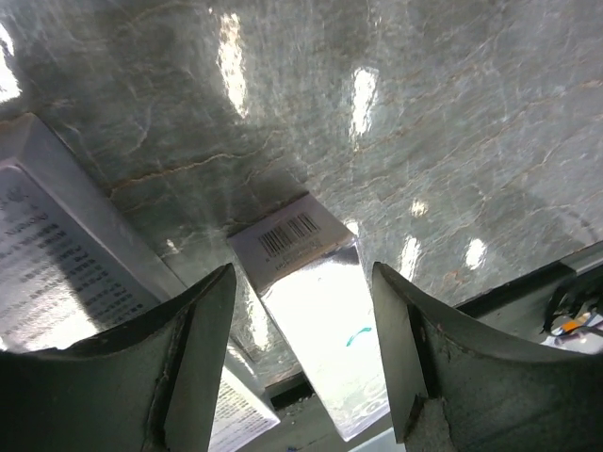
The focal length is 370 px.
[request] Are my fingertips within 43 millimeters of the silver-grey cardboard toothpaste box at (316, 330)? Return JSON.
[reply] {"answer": true}
